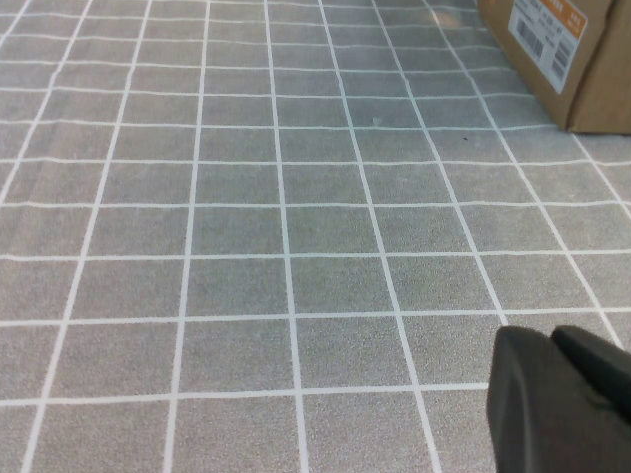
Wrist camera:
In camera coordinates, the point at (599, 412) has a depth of 7.7 centimeters.
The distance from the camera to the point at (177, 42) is 47.1 centimeters.
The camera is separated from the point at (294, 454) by 22.5 centimeters.
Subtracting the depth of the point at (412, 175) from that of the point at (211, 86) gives 6.4 centimeters.
